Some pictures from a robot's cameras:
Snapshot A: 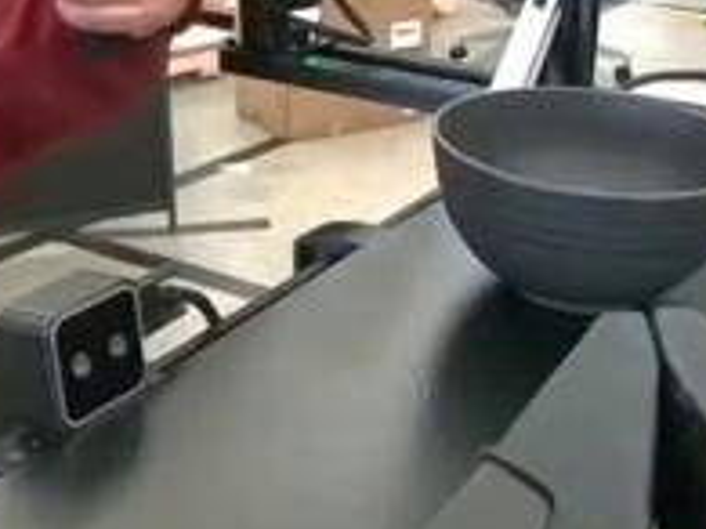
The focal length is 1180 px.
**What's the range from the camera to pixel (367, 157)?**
3.223 metres

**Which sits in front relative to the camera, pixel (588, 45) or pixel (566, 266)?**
Pixel (566, 266)

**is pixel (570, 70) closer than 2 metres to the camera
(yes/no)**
Yes

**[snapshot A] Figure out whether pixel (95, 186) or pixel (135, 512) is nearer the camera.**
Pixel (135, 512)

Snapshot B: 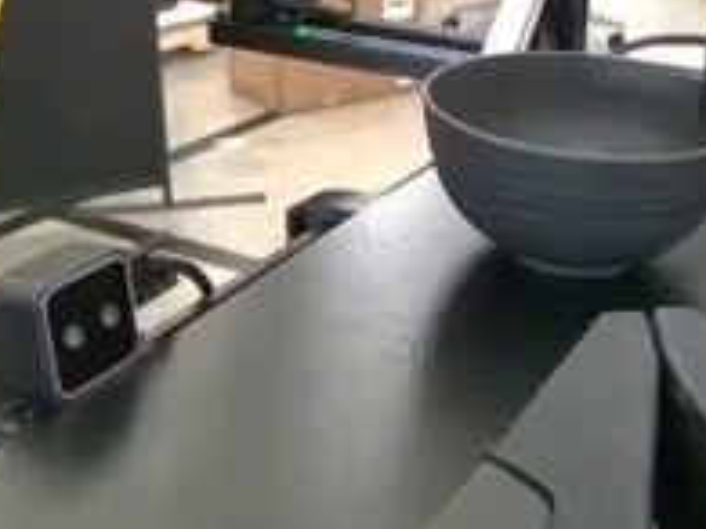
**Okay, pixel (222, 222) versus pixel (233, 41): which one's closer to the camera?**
Pixel (233, 41)

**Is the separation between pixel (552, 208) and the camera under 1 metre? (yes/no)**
Yes

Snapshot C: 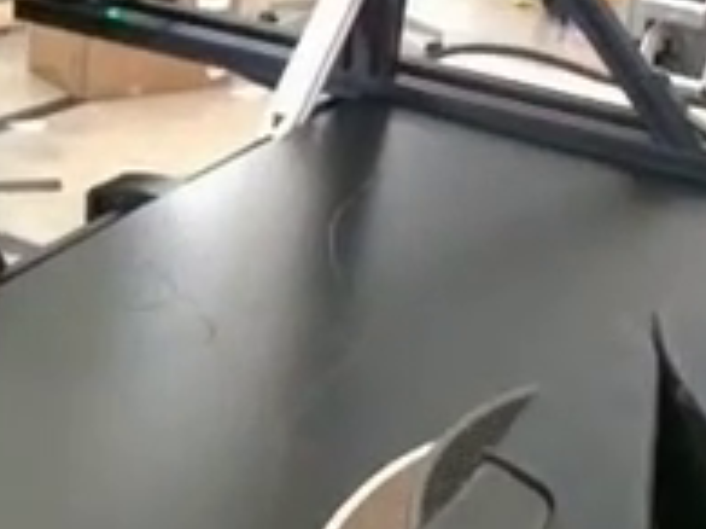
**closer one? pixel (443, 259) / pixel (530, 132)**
Pixel (443, 259)

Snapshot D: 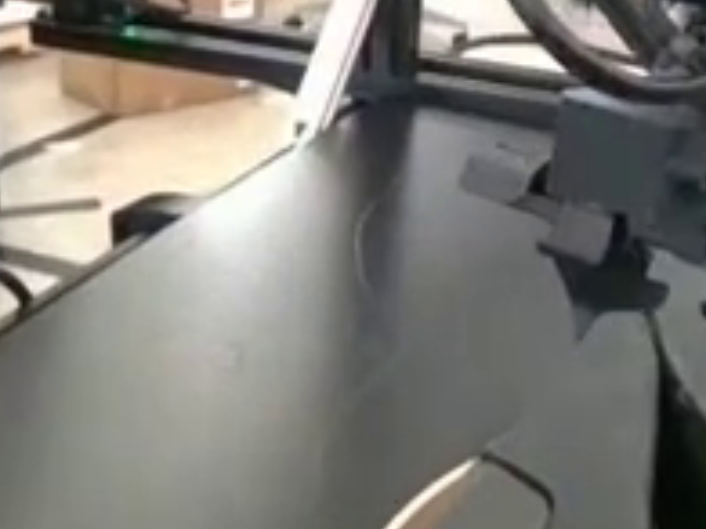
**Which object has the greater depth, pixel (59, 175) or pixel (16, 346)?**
Pixel (59, 175)

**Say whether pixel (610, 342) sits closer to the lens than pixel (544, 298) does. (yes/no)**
Yes

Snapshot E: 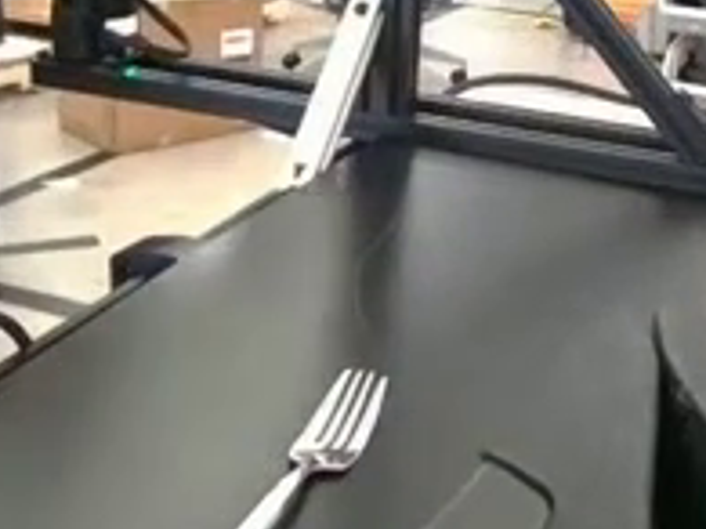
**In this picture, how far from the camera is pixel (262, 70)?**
0.872 metres

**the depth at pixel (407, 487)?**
0.427 metres

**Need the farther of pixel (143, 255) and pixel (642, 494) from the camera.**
Pixel (143, 255)

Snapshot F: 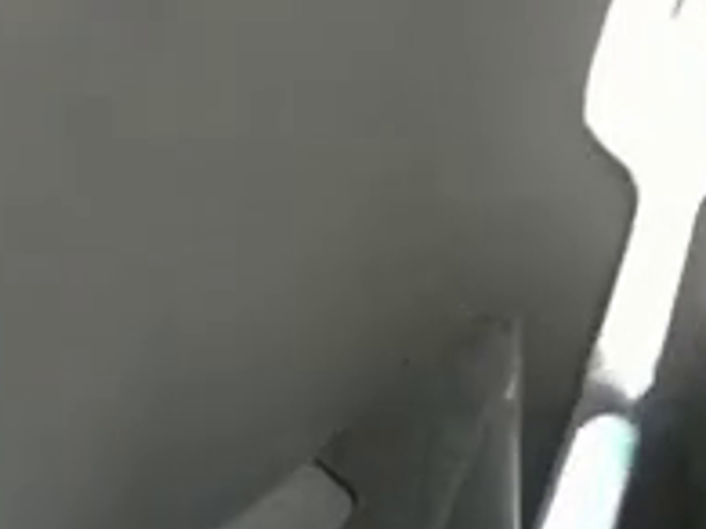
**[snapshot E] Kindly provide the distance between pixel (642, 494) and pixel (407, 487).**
0.365 metres

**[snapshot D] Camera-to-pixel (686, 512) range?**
0.084 metres

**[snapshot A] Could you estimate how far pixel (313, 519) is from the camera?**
0.400 metres

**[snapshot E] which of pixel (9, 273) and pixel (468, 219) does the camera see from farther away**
Pixel (9, 273)

